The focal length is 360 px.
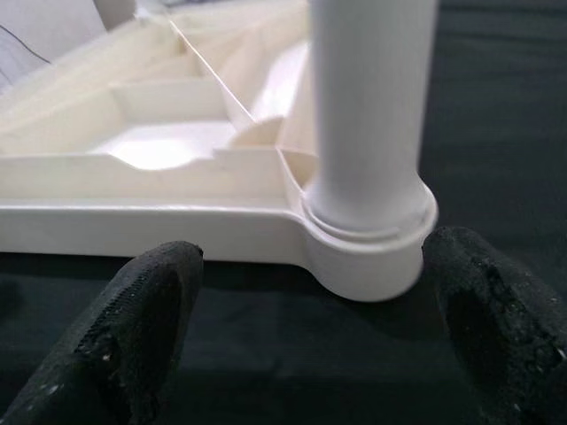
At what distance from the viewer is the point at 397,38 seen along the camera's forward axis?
9.9 centimetres

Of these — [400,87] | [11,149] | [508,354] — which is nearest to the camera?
[508,354]

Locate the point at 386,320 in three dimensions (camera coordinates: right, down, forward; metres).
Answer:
(0.046, 0.051, 0.161)

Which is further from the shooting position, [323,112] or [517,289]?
[323,112]

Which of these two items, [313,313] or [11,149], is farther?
[11,149]

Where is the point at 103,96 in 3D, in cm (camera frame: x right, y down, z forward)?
(-16.5, -10.2, 32.5)

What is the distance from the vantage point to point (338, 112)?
4.52 inches

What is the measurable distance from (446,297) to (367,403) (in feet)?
0.254

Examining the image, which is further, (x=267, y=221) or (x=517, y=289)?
(x=267, y=221)

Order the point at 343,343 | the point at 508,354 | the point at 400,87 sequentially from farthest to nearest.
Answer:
the point at 343,343 > the point at 400,87 > the point at 508,354

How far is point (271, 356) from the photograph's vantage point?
0.158m

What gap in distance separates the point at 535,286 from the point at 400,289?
0.099 meters

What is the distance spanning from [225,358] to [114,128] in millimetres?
245

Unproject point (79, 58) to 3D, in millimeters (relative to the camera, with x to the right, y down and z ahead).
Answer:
(-232, -169, 404)

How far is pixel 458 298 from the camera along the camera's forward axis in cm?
8.0

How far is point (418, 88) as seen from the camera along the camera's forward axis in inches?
4.45

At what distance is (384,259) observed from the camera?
14.4 centimetres

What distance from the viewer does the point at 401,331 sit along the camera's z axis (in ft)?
0.513

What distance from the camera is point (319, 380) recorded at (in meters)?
0.148

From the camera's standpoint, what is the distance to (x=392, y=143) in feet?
0.392

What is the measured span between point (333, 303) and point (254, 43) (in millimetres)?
312

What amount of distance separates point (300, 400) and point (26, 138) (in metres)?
0.289

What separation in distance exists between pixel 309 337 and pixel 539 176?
0.169m
